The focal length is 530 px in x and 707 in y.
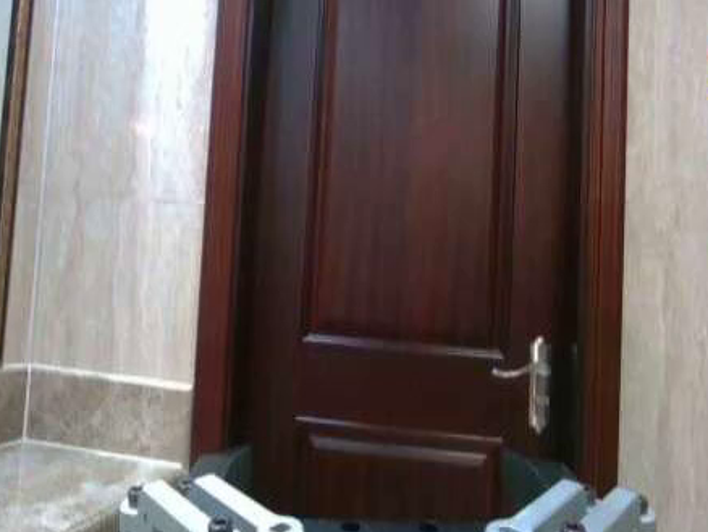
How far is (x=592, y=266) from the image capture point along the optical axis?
988 millimetres

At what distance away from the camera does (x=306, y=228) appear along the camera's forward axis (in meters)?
1.168

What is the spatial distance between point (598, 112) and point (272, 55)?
709mm

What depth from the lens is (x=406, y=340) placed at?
112.2 cm

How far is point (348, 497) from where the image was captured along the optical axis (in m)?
1.105

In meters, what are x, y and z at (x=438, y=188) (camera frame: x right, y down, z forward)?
(0.188, -0.127, 1.144)

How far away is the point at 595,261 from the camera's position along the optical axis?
985 mm

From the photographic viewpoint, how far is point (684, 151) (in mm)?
1002

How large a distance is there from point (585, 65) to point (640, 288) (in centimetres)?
35.3

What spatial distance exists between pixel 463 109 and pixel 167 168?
2.144 ft

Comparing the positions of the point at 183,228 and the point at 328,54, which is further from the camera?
the point at 328,54

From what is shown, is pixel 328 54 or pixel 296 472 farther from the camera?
pixel 328 54

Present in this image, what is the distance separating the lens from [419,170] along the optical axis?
3.782ft

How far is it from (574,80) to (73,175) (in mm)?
1098

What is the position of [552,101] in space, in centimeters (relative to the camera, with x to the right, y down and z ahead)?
(42.9, -26.7, 112.7)

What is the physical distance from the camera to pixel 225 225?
106.4 cm

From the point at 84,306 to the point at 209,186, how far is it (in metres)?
0.339

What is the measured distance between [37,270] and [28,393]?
0.653ft

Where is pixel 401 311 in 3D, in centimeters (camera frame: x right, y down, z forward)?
(10.5, 7.4, 112.9)

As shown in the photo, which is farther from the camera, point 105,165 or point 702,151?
point 105,165

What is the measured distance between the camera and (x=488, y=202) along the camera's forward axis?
1128 millimetres
